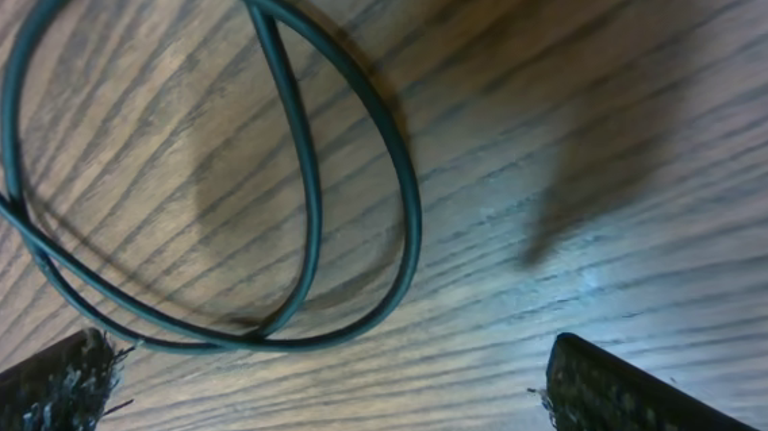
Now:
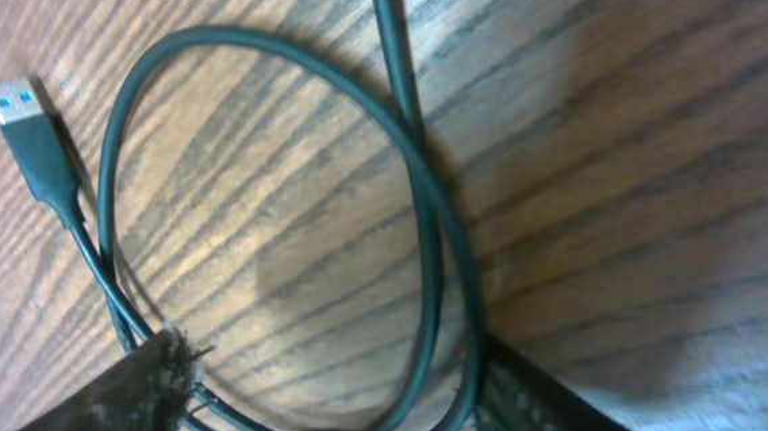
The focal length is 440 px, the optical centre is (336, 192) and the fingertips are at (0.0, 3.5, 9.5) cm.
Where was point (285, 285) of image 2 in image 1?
[179, 189]
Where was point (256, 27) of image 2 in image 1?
out of view
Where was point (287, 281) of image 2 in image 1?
[179, 185]
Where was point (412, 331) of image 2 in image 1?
[299, 207]
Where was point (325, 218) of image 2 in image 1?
[202, 119]
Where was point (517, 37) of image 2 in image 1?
out of view
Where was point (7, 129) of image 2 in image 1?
out of view
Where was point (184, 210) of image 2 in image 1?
[66, 131]
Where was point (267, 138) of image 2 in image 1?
[134, 48]
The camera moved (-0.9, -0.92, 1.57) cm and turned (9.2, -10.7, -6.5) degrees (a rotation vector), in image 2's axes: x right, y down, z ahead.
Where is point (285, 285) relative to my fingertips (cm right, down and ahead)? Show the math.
Match in image 1: (179, 189)
Lens distortion: small
With the camera's turn undone = (179, 189) rotated by (-9.2, 10.7, 6.5) degrees = (263, 246)
Shift in y = 246 - 285 = -39 px
Pixels from centre = 246 - 192 = 54 px
Depth = (focal length · move down - pixels from centre · move ahead) / shift = (440 · (-0.92) - 54 · 1.57) / (-39) = (-404.8 - 84.78) / (-39) = -489.58 / (-39) = 12.6 cm
Right of the camera = (x - centre x) · depth / focal length = (285 - 336) · 12.6 / 440 = -1.5 cm
Down from the camera = (y - centre y) · depth / focal length = (285 - 192) · 12.6 / 440 = 2.7 cm
Offset = (right, down, depth) - fingertips = (-1.5, 2.7, 12.6) - (0.0, 3.5, 9.5) = (-1.5, -0.8, 3.1) cm
Between the fingers? no
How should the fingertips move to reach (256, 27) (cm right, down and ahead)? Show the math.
Match in image 1: out of view, so can't triangulate
Depth by eye ≈ 10.0 cm
Right of the camera = (x - centre x) · depth / focal length = (256 - 336) · 10.0 / 440 = -1.8 cm
Down from the camera = (y - centre y) · depth / focal length = (27 - 192) · 10.0 / 440 = -3.8 cm
Offset = (right, down, depth) - fingertips = (-1.8, -3.8, 10.0) - (0.0, 3.5, 9.5) = (-1.8, -7.3, 0.5) cm
Between the fingers? no
